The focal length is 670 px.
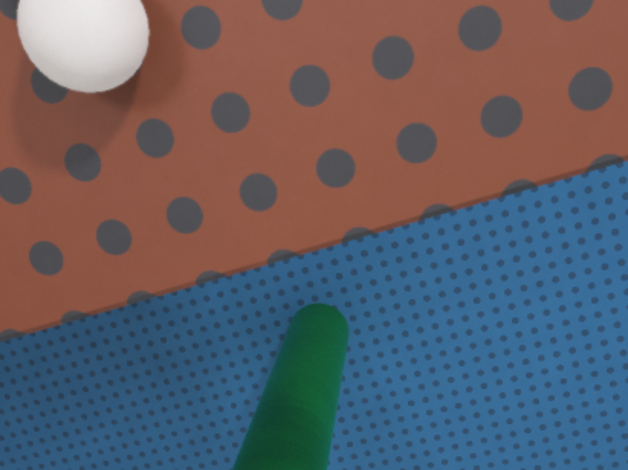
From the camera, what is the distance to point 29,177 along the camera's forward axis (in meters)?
0.201

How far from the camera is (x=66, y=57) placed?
162 mm

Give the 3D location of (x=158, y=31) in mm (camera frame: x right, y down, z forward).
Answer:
(-42, -55, 187)

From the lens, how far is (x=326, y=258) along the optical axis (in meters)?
0.970

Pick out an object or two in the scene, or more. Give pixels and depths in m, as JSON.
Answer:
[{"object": "bulb", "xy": [77, 9], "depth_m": 0.158}]

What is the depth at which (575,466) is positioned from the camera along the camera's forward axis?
1.003 m

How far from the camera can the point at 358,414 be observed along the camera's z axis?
3.356 feet

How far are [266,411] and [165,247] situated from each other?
509 millimetres

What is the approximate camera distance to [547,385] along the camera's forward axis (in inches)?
38.48

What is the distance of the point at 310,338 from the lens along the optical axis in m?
0.856

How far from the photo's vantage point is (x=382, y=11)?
0.180 m

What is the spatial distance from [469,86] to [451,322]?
32.42 inches

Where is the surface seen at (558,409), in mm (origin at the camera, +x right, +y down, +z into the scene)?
(368, 263, 985)

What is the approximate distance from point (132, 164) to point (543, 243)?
82.2 centimetres
